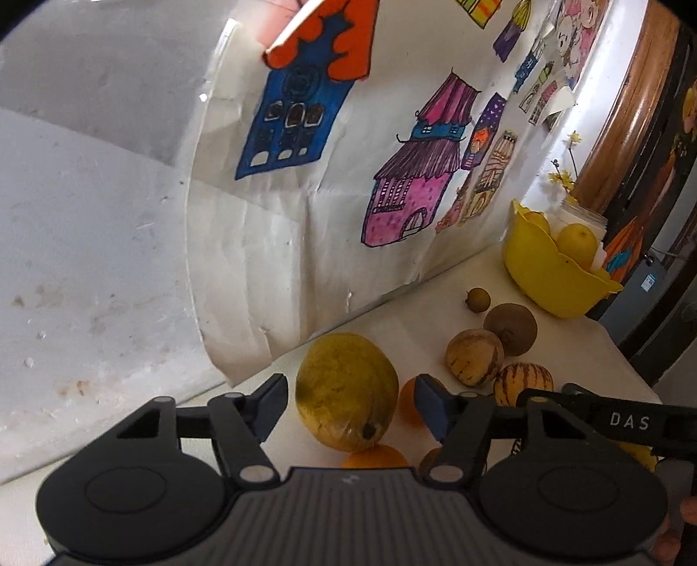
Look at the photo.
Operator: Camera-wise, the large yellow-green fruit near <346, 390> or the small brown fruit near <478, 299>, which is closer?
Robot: The large yellow-green fruit.
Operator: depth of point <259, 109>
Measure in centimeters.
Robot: Around 8.5 cm.
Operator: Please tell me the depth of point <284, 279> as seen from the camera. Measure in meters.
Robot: Around 0.134 m.
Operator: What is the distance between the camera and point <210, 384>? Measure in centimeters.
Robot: Around 16.2 cm.
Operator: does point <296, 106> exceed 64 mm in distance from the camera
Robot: Yes.
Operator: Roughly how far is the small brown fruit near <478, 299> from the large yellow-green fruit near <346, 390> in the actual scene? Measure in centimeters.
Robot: Around 24.4 cm.
